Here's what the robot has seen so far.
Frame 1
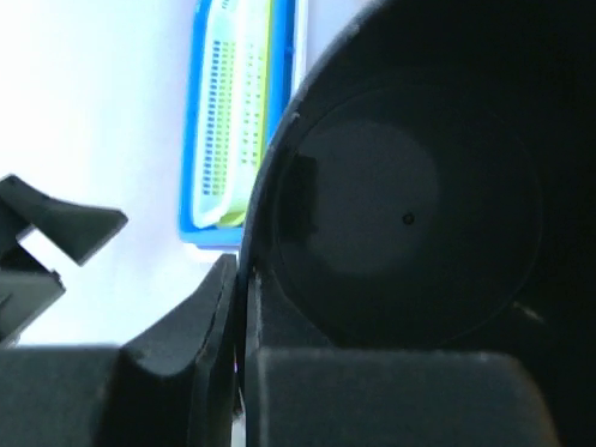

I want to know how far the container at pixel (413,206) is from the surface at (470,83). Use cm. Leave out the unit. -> 5.7
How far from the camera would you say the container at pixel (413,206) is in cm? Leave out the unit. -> 21.3
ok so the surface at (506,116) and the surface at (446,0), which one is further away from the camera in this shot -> surface at (506,116)
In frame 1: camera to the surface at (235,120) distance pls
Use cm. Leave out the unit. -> 48.5
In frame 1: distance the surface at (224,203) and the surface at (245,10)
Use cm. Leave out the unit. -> 21.1
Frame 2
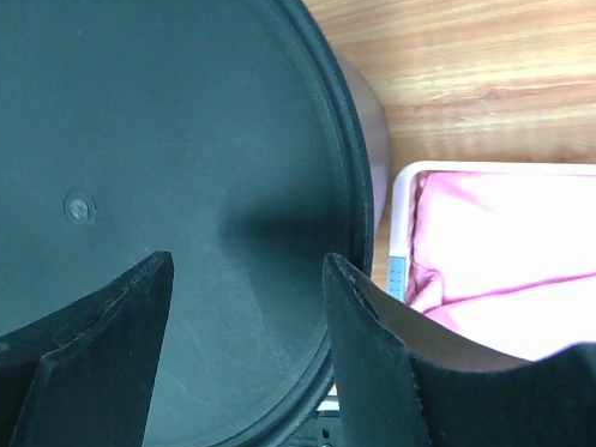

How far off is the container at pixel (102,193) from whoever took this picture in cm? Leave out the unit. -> 18.4
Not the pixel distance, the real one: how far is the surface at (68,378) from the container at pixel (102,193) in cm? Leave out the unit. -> 12.6
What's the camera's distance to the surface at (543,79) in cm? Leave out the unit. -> 35.2
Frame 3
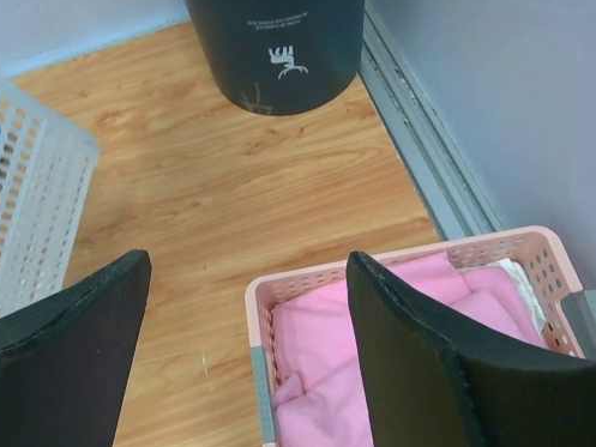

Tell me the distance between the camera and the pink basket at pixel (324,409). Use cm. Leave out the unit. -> 41.6
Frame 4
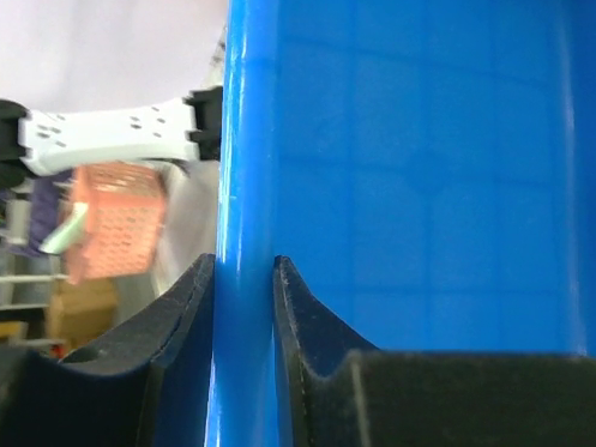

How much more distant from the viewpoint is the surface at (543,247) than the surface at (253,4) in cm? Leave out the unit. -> 9.4
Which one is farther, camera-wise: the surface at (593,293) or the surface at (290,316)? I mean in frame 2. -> surface at (593,293)
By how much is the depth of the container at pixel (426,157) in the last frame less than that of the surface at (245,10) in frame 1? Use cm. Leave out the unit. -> 25.9
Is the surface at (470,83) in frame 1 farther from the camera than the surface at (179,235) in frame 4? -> no
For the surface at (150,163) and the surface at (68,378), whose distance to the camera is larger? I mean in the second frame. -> surface at (150,163)
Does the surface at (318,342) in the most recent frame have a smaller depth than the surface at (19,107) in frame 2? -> yes
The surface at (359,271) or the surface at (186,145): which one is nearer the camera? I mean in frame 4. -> surface at (359,271)
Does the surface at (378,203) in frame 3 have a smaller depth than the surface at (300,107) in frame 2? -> no
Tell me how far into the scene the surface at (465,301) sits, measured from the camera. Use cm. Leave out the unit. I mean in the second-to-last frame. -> 44.5
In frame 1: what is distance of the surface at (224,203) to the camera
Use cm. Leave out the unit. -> 48.3
